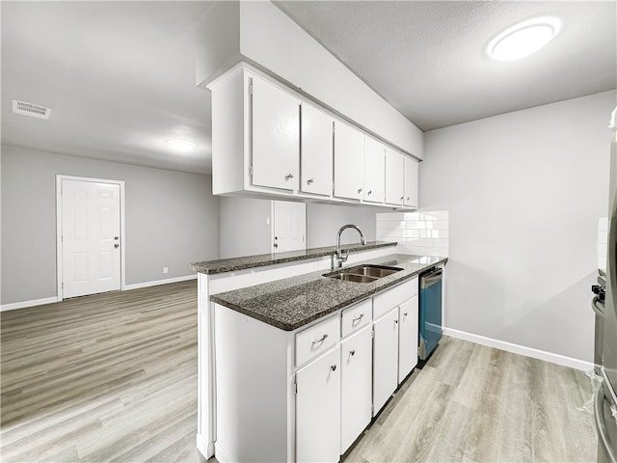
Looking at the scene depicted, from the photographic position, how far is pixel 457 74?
2.02m

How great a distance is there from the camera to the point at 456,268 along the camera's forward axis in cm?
304

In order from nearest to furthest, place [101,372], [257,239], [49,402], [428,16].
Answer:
[428,16] < [49,402] < [101,372] < [257,239]

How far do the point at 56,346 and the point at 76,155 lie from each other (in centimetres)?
323

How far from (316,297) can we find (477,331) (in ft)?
8.08

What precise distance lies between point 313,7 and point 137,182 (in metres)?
5.08

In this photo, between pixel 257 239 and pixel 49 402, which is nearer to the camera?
pixel 49 402

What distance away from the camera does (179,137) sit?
3.58 m

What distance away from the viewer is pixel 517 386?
2.12 metres

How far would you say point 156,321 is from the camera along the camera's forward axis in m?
3.47

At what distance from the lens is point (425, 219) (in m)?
3.27

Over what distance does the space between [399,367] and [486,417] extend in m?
0.61

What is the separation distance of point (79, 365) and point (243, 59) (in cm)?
300

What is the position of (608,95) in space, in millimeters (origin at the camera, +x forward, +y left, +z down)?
(2219, -2550, -1158)

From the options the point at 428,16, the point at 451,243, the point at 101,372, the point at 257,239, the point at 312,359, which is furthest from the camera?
the point at 257,239

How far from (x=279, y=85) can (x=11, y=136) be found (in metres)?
4.22

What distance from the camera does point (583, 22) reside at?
1.49m

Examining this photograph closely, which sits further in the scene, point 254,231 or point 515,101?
point 254,231

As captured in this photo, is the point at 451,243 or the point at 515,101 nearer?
the point at 515,101

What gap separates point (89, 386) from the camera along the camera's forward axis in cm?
212

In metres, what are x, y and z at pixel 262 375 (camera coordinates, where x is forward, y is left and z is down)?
(1.22, 0.21, 0.68)

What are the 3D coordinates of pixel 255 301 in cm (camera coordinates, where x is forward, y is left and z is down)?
(139, 28, 37)

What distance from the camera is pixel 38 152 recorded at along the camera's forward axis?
13.5ft
